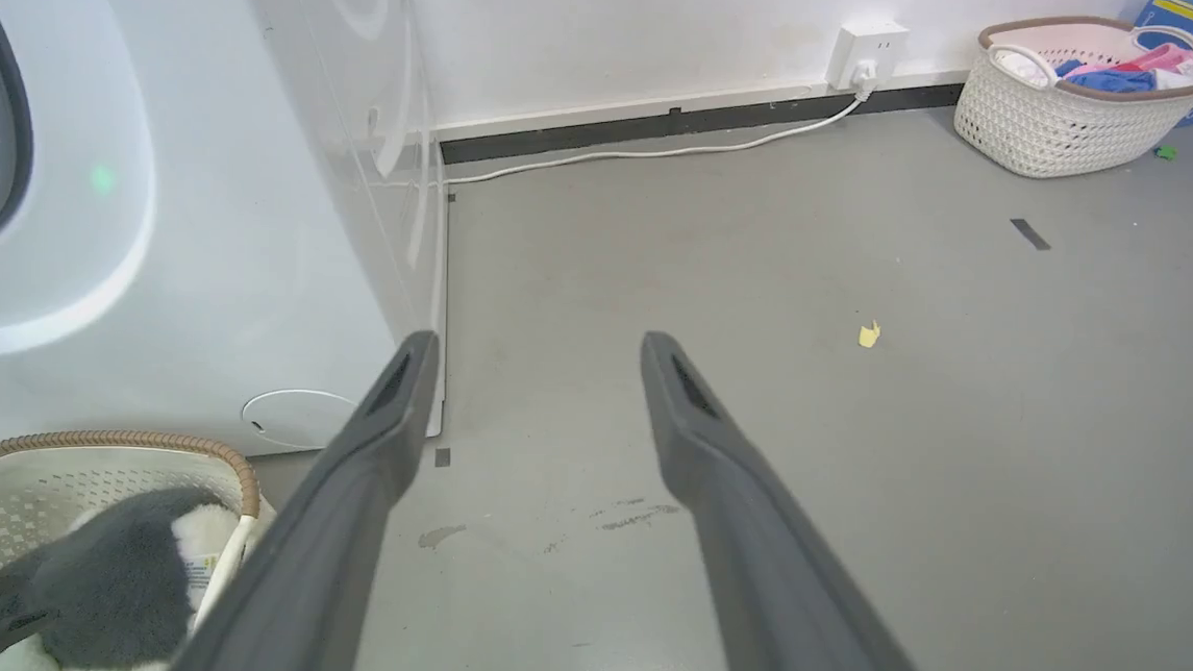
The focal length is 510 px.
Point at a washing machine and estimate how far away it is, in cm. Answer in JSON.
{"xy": [154, 205], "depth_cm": 28.6}
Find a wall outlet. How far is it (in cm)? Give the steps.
Pixel: (872, 42)
Endpoints: (834, 46), (894, 65)
Size in the image = √((894 - 834)² + (65 - 46)²) = 63 px
True size ≈ 10.2 cm
Depth = focal length · true size / size in the image = 510 · 10.2 / 63 = 82.6 cm
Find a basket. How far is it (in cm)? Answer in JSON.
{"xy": [1057, 130], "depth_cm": 67.7}
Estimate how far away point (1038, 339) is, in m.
0.570
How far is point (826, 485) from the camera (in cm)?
49.1
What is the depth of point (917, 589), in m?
0.424
